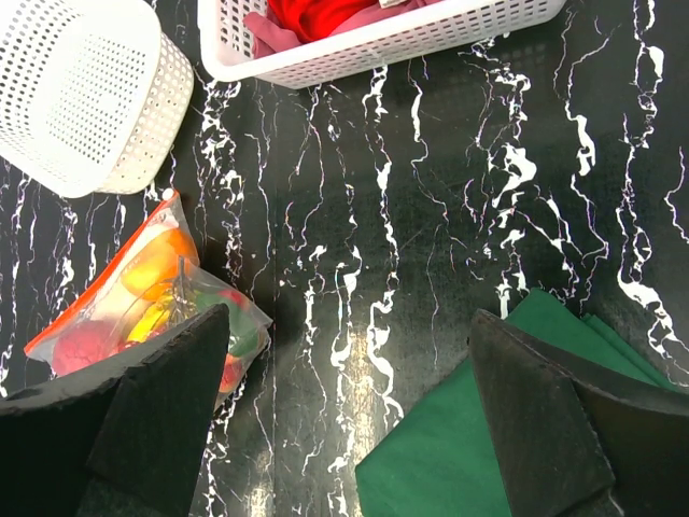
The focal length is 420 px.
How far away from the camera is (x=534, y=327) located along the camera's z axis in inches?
12.90

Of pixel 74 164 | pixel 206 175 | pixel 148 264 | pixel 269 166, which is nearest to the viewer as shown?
pixel 148 264

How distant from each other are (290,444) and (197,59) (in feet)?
1.572

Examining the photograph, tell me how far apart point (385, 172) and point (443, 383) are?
0.678 feet

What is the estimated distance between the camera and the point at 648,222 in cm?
32.7

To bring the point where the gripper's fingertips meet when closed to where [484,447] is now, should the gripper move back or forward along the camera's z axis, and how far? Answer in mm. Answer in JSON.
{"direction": "forward", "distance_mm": 185}

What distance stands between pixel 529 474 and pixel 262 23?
1.482 ft

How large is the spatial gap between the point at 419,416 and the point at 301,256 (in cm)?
19.7

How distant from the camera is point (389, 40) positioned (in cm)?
35.3

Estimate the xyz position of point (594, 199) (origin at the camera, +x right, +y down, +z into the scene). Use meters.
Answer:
(0.202, -0.052, 0.343)

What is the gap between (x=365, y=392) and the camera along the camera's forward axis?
0.404 m

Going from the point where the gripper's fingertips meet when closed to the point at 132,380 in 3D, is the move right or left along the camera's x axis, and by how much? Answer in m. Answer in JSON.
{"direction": "left", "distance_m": 0.042}

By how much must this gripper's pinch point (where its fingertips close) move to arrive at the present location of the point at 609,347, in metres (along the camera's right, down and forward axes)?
(0.196, 0.043, 0.161)

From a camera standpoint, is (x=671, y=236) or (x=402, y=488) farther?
(x=402, y=488)

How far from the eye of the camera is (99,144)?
0.590 metres

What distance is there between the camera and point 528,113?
0.371 m

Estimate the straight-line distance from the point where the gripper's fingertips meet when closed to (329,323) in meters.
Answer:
0.281

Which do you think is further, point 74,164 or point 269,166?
point 74,164

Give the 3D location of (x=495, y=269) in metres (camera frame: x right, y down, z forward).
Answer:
(0.129, 0.006, 0.369)

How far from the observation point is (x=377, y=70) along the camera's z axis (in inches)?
17.13

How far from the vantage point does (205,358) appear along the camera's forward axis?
12.6 cm

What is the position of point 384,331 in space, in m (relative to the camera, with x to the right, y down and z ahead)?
(0.034, 0.065, 0.403)

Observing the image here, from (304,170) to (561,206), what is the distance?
0.256 m

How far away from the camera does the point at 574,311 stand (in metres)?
0.341

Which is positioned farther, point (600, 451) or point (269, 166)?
point (269, 166)

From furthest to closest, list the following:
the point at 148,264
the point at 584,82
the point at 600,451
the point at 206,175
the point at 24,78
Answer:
the point at 24,78 → the point at 206,175 → the point at 148,264 → the point at 584,82 → the point at 600,451

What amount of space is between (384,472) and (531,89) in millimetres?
361
